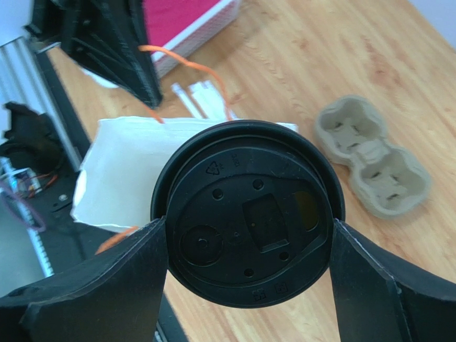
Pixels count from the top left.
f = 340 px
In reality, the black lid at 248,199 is 7.8cm wide.
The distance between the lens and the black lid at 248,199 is 14.0cm.
